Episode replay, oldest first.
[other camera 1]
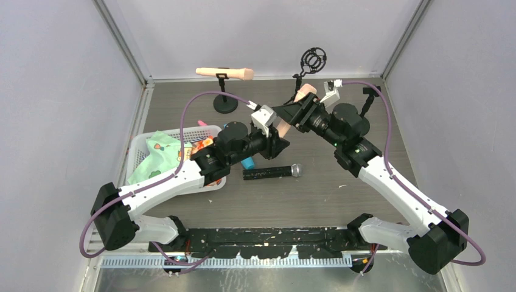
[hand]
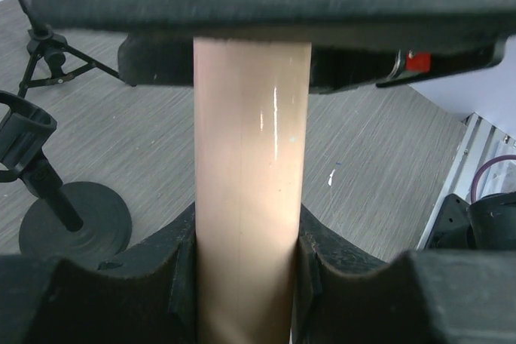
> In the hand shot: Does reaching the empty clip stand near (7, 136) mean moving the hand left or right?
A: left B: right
A
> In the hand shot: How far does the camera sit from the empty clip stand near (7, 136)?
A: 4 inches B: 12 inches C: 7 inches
C
